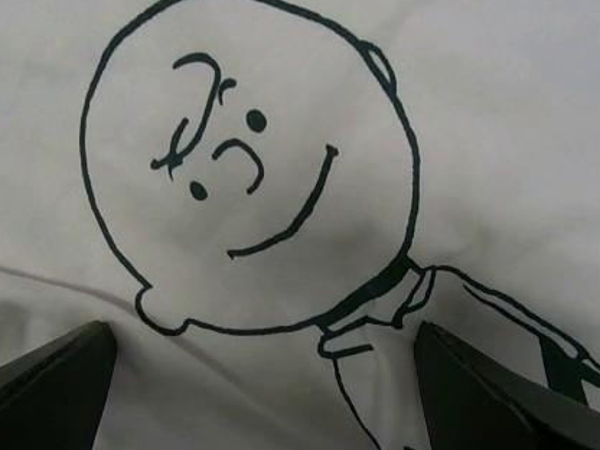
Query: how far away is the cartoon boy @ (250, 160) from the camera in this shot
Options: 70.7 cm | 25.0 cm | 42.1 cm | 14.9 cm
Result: 14.9 cm
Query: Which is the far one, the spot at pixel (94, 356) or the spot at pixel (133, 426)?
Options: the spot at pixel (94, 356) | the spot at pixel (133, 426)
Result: the spot at pixel (133, 426)
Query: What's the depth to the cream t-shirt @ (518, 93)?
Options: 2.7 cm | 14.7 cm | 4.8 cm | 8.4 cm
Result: 14.7 cm
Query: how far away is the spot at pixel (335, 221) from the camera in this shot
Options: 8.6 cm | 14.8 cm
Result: 14.8 cm
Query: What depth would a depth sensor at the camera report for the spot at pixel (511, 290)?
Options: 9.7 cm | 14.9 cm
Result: 14.9 cm
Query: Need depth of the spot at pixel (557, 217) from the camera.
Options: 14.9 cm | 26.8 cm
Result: 14.9 cm
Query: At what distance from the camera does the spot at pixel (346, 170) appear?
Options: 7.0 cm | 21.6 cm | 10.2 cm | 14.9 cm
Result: 14.9 cm
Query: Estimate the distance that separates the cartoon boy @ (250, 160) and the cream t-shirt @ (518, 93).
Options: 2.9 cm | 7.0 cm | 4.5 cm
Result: 7.0 cm
